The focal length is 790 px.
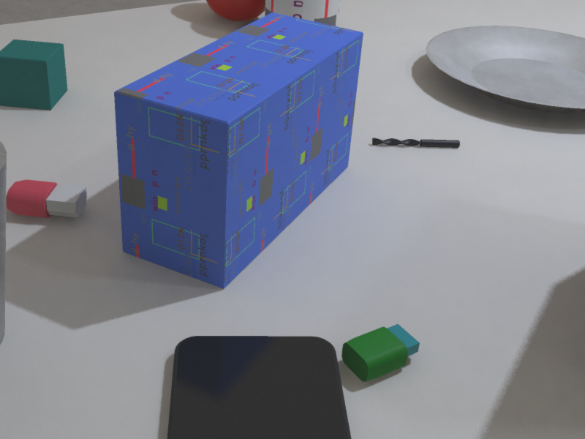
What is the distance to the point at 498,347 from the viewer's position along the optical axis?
404 mm

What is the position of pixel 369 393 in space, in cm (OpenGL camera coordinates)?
(3.6, -8.2, -36.9)

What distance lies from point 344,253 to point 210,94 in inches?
5.07

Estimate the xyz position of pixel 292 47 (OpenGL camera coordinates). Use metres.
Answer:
(0.000, 0.104, -0.477)

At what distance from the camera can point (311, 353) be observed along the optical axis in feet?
1.242

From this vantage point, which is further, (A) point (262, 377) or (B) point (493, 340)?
(B) point (493, 340)

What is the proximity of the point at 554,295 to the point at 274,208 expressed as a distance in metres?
0.168

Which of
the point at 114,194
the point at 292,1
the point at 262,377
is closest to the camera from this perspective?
the point at 262,377

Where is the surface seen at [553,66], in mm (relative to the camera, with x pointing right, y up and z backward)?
(254, 149, -767)

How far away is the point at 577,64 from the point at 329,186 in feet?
1.204

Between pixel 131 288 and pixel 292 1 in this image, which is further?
pixel 292 1

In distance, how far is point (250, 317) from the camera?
412 mm

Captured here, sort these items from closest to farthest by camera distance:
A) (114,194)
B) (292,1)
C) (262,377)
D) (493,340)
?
1. (262,377)
2. (493,340)
3. (114,194)
4. (292,1)

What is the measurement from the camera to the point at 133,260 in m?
0.448

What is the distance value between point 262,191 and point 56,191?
0.438 ft

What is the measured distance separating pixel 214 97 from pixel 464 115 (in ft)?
1.042

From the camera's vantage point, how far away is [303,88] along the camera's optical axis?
1.473ft

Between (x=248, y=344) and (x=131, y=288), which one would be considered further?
(x=131, y=288)

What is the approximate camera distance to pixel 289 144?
454mm

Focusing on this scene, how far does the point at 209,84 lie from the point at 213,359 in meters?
0.146

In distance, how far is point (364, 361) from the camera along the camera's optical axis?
14.53 inches

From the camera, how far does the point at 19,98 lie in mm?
610

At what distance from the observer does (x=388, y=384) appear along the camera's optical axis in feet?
1.231
